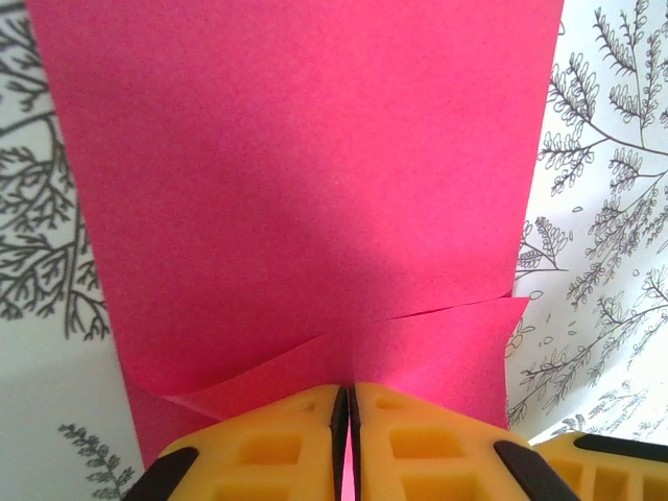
<question>From the camera, how far is the paper at (303, 188)?</question>
<answer>Maybe 7.1 cm.</answer>
<question>Which of the two, pixel (500, 196) or pixel (205, 403), is further from the camera?</question>
<answer>I'd go with pixel (500, 196).</answer>
<question>Estimate depth: pixel (390, 96).</question>
<answer>Pixel (390, 96) sits about 7.3 cm away.</answer>
<question>what is distance of pixel (457, 138) to the camera</question>
<answer>The camera is 8.5 cm from pixel (457, 138).</answer>
<question>Depth estimate for pixel (416, 32), please.</question>
<answer>Close to 7.1 cm.</answer>
<question>Please verify whether the lens is less than 13 cm from pixel (41, 390). Reply YES or NO.</question>
<answer>YES</answer>
<question>Could you estimate how far pixel (558, 307) is from the camera?</question>
<answer>13.1 cm from the camera.</answer>
<question>What's the distance between the paper at (303, 188) and pixel (416, 32)?</question>
<answer>I'd say 3.4 cm.</answer>
